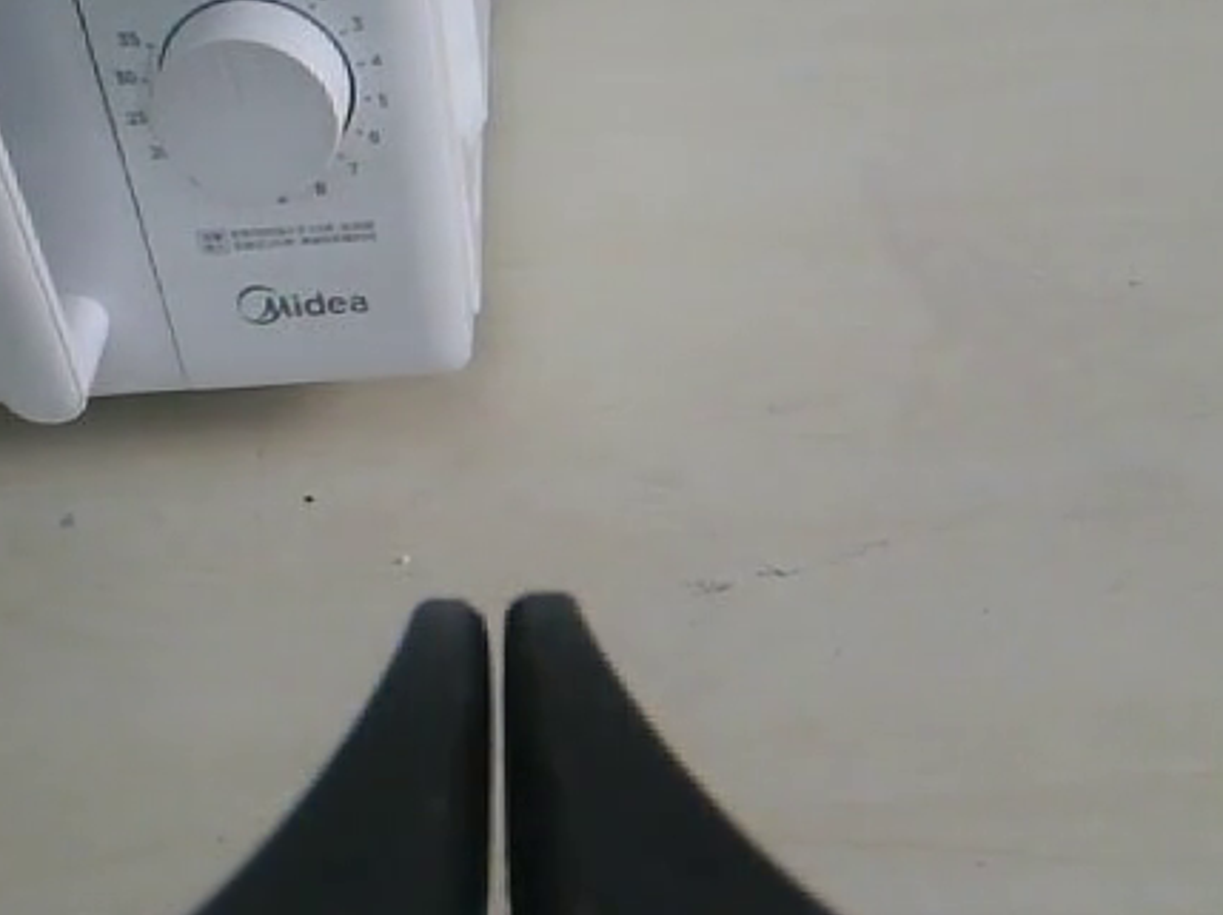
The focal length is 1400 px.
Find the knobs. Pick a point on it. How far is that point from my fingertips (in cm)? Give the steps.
Where the fingertips would meet: at (493, 695), depth ≈ 12.0 cm
Knobs: at (255, 104), depth ≈ 32.7 cm
Ahead = object depth − fingertip depth = 32.7 − 12.0 = 20.7 cm
Right of the fingertips ≈ -5.6 cm
Down from the fingertips ≈ -8.3 cm
Straight-line distance = √(ahead² + right² + down²) = √(20.7² + (-5.6)² + (-8.3)²) = 23.0 cm
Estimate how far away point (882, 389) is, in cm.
40.8
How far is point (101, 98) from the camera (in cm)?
34.2
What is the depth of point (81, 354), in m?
0.367
